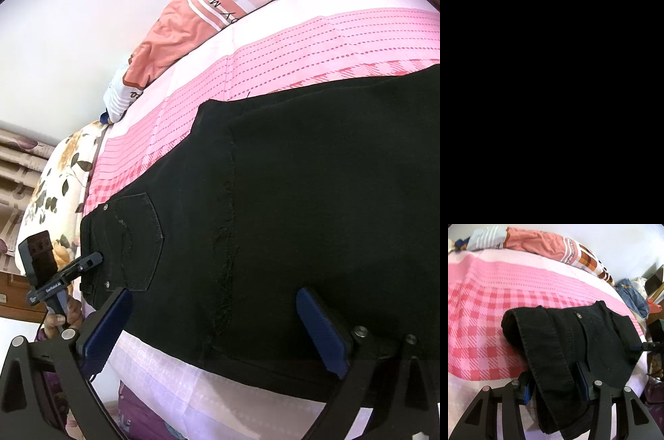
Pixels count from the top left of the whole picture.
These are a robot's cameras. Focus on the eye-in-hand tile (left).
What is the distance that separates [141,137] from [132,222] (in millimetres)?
205

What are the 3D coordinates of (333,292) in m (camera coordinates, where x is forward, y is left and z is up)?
(0.093, -0.059, -0.037)

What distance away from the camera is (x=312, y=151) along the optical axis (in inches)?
4.45

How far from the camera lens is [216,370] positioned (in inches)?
4.66

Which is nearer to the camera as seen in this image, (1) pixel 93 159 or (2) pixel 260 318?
(2) pixel 260 318

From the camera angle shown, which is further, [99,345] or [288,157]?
[288,157]

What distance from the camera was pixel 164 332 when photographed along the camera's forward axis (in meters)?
0.165

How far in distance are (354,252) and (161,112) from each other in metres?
0.353

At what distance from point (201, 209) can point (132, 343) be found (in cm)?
18.8

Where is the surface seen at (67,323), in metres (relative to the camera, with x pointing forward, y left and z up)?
(0.251, 0.260, -0.174)

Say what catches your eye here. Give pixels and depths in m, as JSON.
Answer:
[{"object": "floral pillow", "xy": [57, 189], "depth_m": 0.529}, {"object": "pants", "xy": [317, 203], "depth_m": 0.108}]

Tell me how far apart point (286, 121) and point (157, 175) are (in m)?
0.144

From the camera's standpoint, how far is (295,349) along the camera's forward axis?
0.309 ft

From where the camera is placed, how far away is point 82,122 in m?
0.719

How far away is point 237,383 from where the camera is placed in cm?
11.5

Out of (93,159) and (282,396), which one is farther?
(93,159)

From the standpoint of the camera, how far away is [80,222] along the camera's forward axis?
529 mm

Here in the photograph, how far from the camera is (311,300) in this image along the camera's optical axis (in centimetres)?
8.8
